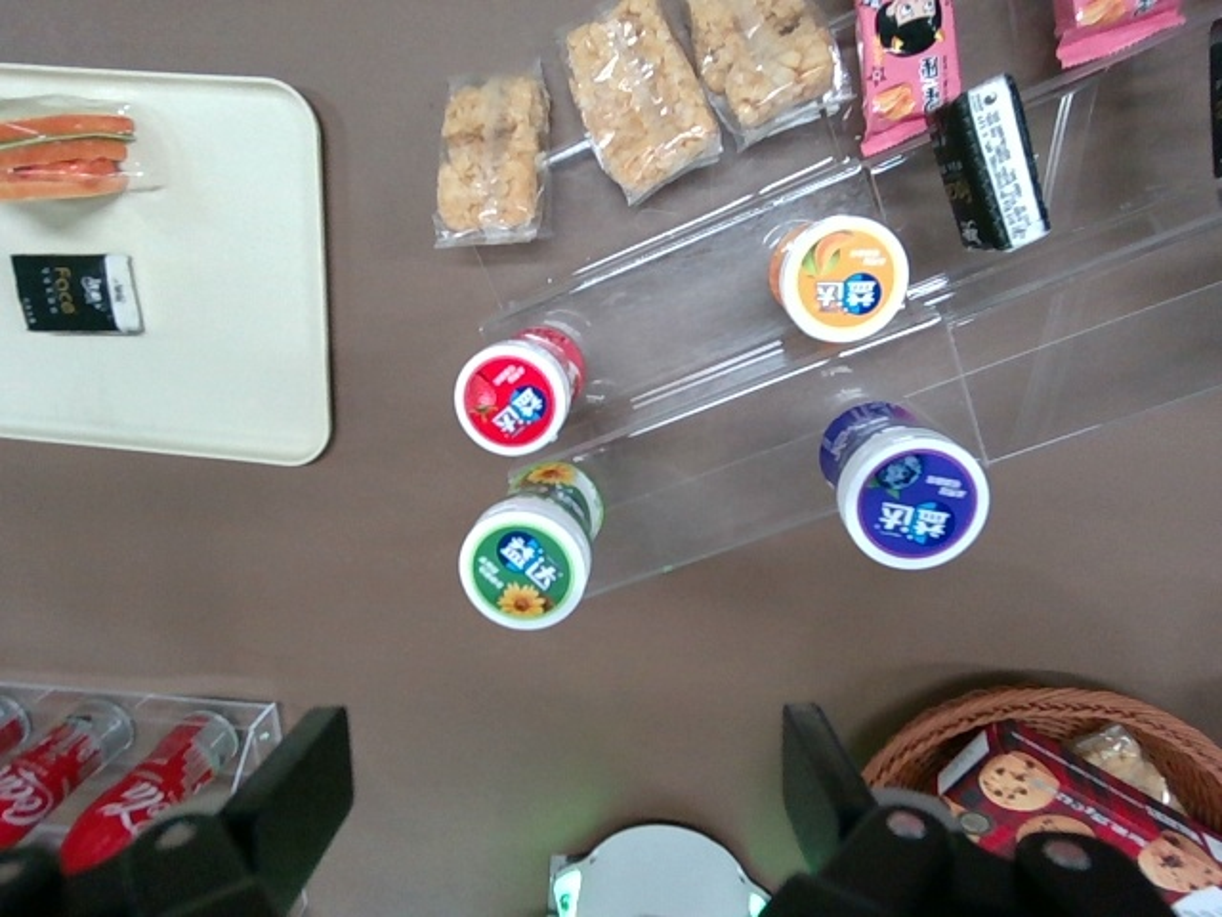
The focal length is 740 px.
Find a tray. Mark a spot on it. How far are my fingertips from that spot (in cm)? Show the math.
Where the fingertips would meet: at (573, 712), depth ≈ 15.5 cm
Tray: at (222, 377), depth ≈ 54.3 cm
Forward = object depth − fingertip depth = 54.3 − 15.5 = 38.8 cm
Right of the fingertips ≈ -28.5 cm
Down from the fingertips ≈ -11.5 cm
Distance = √(forward² + right² + down²) = √(38.8² + (-28.5)² + (-11.5)²) = 49.5 cm
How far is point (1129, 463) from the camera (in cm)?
49.3
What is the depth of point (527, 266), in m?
0.497
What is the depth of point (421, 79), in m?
0.474
